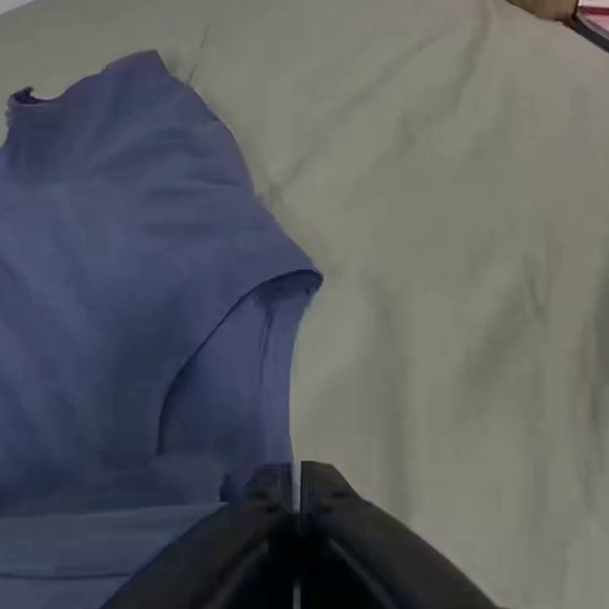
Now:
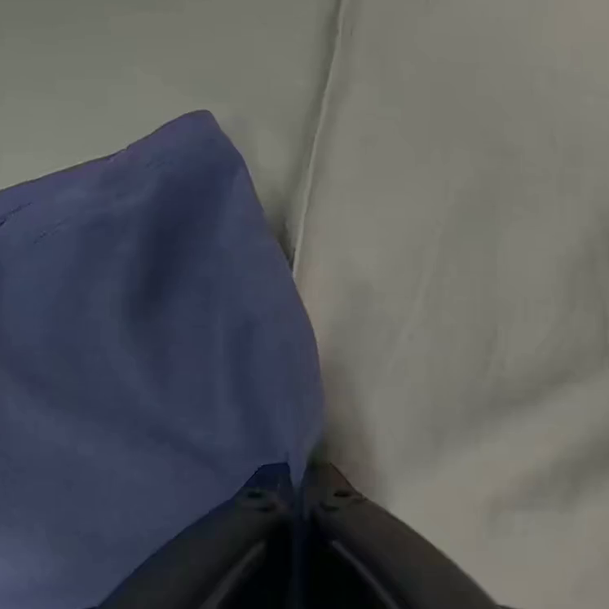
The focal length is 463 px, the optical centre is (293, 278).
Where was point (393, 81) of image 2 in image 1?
[230, 46]
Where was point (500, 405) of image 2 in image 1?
[262, 115]
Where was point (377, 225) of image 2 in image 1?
[218, 85]
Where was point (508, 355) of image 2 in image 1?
[266, 104]
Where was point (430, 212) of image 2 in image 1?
[239, 78]
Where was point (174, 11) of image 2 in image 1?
[133, 44]
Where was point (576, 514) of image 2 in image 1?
[298, 136]
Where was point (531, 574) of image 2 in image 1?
[278, 153]
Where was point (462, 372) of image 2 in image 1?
[247, 111]
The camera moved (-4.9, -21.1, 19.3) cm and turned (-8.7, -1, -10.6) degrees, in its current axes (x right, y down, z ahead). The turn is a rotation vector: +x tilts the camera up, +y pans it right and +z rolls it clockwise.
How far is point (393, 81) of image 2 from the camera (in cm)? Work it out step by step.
Same point in image 1: (230, 46)
Lens distortion: too large to triangulate
Depth by eye ≈ 18.7 cm
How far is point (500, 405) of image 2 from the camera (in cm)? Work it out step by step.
Same point in image 1: (262, 115)
Lens distortion: too large to triangulate
Depth by eye ≈ 12.2 cm
